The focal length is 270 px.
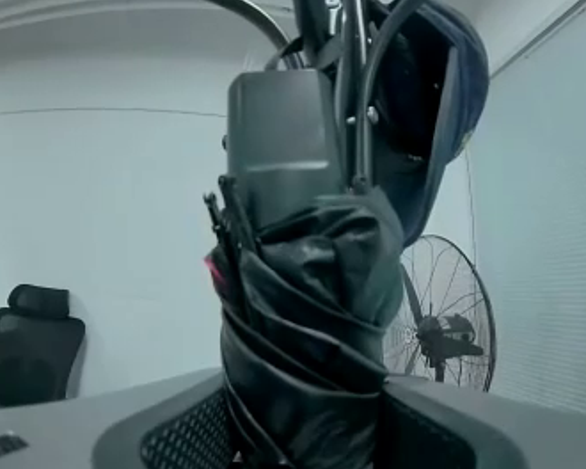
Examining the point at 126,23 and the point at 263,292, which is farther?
the point at 126,23

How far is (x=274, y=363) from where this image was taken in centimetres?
7.6

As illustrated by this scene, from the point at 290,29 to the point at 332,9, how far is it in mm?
1693

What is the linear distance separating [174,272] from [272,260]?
143.9cm

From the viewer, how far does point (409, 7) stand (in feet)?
0.50

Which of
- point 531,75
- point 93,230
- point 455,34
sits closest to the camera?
point 455,34

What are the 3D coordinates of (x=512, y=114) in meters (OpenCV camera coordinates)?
(1.129, -0.629, 1.076)

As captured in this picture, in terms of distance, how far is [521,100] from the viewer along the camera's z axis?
1.01m

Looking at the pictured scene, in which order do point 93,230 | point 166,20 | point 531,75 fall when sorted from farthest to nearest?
1. point 166,20
2. point 93,230
3. point 531,75

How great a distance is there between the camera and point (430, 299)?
95.8 cm

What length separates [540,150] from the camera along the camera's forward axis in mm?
919

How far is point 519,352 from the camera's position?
93.5 cm

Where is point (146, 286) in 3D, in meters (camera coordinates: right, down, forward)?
(-0.779, 0.276, 1.318)

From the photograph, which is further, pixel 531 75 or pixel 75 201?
pixel 75 201

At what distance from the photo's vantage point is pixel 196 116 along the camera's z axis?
1.52 m

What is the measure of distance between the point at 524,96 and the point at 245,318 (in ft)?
5.38

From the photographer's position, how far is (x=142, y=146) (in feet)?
4.72

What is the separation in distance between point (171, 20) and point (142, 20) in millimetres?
207

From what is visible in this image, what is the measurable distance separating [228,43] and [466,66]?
77.69 inches

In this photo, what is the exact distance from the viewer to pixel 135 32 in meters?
1.49

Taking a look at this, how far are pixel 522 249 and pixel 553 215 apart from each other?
0.713 feet

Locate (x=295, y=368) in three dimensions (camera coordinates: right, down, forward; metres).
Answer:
(0.001, 0.041, 0.076)
